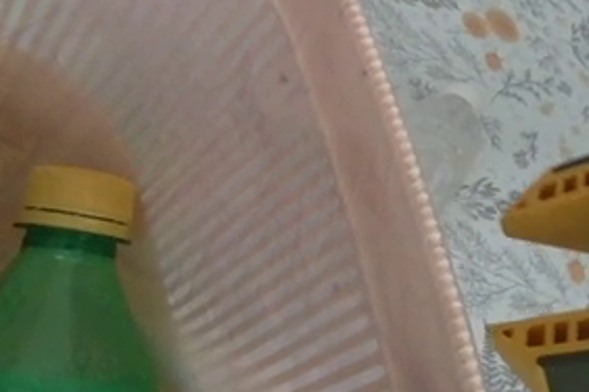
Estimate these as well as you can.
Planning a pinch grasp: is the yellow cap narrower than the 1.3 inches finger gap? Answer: Yes.
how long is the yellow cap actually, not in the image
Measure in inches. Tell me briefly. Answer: Somewhere around 1.2 inches.
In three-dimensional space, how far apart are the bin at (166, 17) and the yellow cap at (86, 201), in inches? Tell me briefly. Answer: Around 2.2 inches, point to point.
